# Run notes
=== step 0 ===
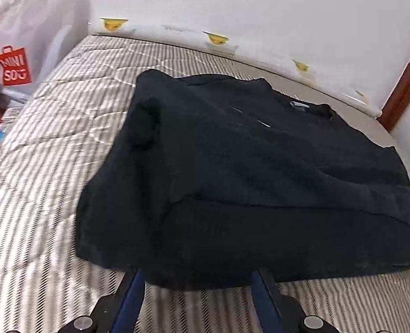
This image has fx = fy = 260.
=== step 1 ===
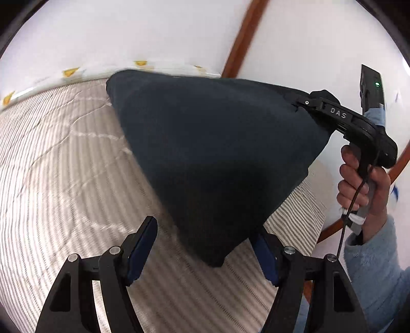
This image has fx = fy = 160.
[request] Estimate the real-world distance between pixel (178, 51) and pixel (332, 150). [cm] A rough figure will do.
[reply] 71
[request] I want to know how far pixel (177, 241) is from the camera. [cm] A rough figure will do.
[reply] 14
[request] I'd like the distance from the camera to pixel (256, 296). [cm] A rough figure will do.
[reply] 12
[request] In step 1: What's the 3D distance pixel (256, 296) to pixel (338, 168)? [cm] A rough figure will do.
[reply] 59
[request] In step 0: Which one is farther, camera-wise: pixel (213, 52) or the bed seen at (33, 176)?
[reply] pixel (213, 52)
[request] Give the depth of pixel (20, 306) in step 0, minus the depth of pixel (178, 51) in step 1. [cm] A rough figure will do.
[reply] -35
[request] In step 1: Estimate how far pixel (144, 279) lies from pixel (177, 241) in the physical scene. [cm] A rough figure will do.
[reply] 5
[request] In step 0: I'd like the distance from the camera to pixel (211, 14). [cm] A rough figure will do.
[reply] 57
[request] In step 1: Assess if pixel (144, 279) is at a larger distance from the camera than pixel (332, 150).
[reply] nope
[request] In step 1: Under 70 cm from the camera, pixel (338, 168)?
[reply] yep
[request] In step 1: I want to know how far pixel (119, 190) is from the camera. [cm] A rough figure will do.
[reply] 15
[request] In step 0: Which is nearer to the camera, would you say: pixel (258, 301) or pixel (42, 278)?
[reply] pixel (258, 301)
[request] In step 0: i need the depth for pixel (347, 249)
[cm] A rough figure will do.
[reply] 21
